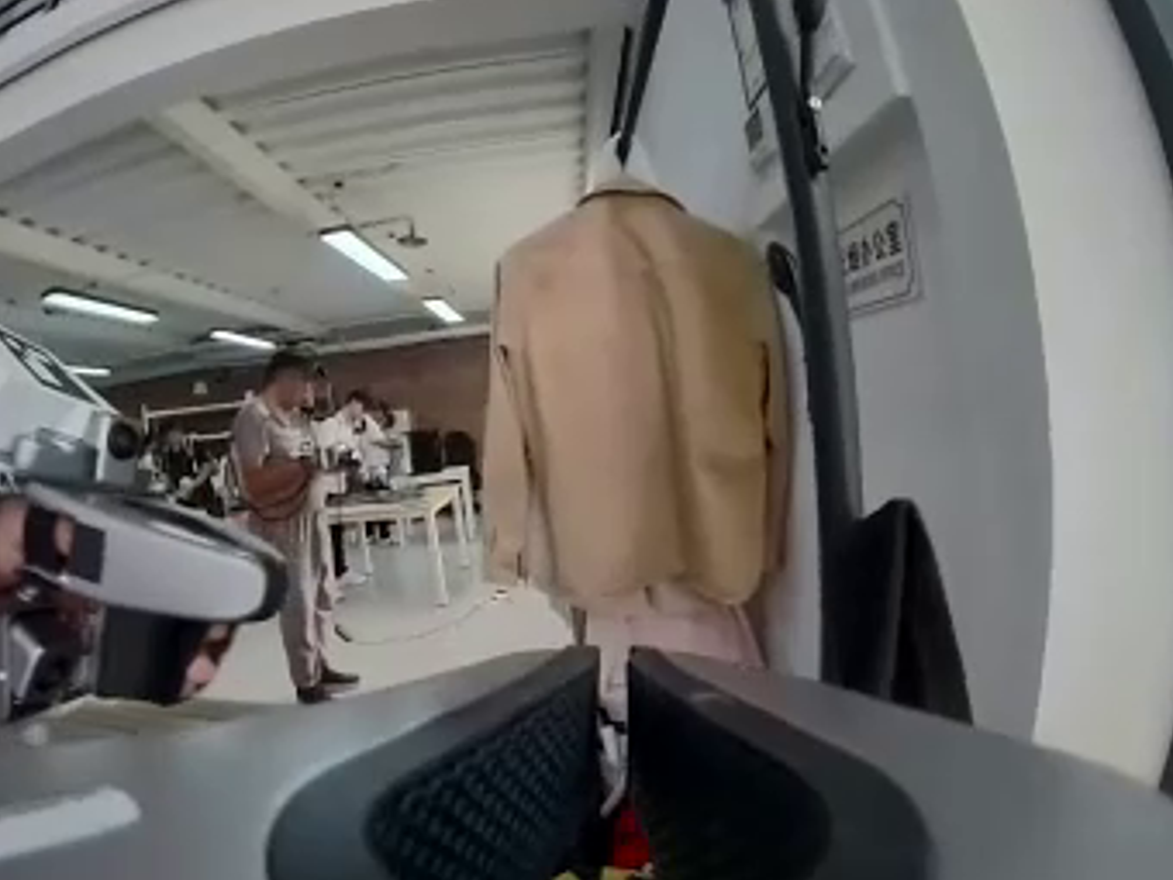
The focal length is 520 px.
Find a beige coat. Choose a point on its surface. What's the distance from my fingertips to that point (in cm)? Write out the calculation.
Where the fingertips would meet: at (582, 645), depth ≈ 10.7 cm
Beige coat: at (639, 388), depth ≈ 89.5 cm
Forward = object depth - fingertip depth = 89.5 - 10.7 = 78.8 cm
Right of the fingertips ≈ 5.1 cm
Down from the fingertips ≈ -7.3 cm
Total distance = sqrt(forward^2 + right^2 + down^2) = sqrt(78.8^2 + 5.1^2 + (-7.3)^2) = 79.3 cm
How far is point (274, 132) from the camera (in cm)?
236.4
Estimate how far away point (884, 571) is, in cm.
21.6
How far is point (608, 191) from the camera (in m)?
0.92
